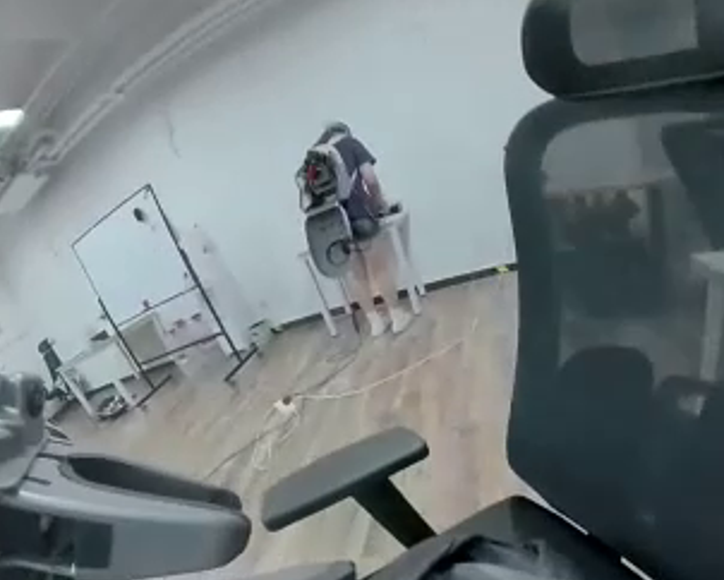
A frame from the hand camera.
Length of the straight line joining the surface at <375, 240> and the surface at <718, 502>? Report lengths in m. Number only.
2.65
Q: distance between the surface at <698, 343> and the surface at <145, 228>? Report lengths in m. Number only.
3.38
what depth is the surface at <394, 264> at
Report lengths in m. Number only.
2.94
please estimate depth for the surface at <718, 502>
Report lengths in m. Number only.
0.19
